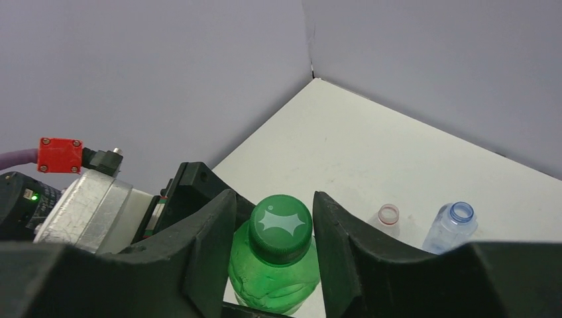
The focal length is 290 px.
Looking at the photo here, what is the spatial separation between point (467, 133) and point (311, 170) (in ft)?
1.269

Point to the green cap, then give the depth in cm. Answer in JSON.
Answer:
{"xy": [281, 226], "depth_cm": 13.5}

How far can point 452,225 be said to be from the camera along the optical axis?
0.438m

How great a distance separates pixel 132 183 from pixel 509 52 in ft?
2.633

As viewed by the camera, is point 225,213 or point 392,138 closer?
point 225,213

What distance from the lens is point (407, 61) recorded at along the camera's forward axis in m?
0.669

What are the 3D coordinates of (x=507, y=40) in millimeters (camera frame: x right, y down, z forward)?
(399, -206, 494)

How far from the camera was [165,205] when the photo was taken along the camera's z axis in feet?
0.631

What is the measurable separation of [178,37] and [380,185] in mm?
546

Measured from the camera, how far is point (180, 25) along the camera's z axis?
56.6 cm

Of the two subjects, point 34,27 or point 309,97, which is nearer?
point 34,27

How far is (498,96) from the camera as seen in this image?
1.885 ft

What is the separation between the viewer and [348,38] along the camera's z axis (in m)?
0.747

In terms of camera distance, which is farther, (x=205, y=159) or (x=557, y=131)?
(x=205, y=159)

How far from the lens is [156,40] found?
0.547 m

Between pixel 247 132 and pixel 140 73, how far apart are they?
14.21 inches

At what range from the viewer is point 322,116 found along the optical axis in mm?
843

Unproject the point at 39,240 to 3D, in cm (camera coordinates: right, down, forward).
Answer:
(-10.9, 3.7, 12.9)
